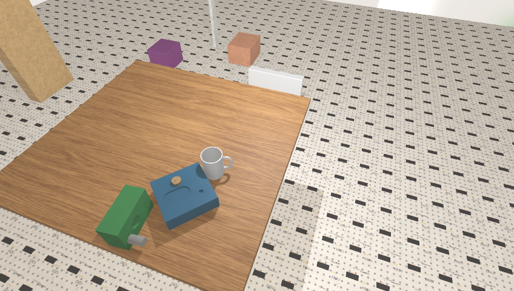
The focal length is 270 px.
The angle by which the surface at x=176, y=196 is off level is 1 degree.
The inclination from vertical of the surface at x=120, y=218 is 90 degrees.
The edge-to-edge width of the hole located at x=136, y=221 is 45 mm.
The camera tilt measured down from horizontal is 48 degrees.
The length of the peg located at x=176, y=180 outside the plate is 10 mm.
